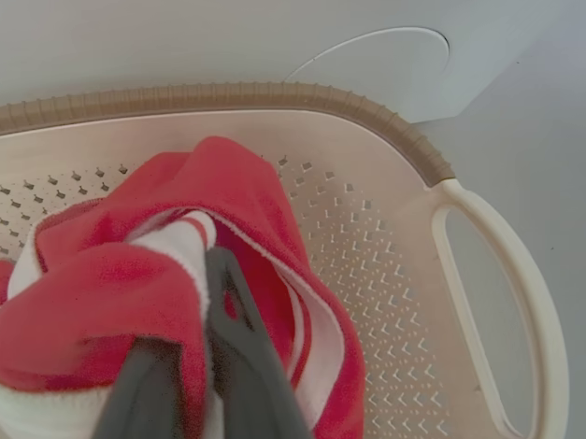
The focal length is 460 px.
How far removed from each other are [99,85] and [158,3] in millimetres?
61

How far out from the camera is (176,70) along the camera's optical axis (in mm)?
219

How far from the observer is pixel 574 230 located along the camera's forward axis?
1.412ft

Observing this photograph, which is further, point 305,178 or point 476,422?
point 305,178

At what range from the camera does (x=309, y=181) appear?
0.234m

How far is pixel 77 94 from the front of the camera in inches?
8.27

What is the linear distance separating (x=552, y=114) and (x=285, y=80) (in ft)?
1.038

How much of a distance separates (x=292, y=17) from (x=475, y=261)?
262 millimetres

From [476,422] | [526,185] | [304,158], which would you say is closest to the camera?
[476,422]

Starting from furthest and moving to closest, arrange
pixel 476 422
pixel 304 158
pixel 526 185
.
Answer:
pixel 526 185
pixel 304 158
pixel 476 422

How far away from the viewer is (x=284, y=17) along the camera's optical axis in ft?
0.677

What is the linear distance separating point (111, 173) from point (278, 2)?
12.1cm

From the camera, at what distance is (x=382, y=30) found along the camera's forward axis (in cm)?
24.0

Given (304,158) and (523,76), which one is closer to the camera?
(304,158)

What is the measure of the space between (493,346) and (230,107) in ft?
0.914

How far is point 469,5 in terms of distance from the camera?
0.242m

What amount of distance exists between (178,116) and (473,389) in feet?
0.542

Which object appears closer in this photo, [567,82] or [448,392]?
[448,392]

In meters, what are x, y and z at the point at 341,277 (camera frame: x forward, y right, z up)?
(0.240, 0.023, -0.029)

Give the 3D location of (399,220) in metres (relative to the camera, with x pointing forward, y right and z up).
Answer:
(0.209, 0.044, -0.001)

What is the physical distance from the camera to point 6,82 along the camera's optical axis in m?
0.186

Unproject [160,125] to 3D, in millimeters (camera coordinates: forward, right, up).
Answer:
(216, -65, 46)

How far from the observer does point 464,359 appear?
185 mm
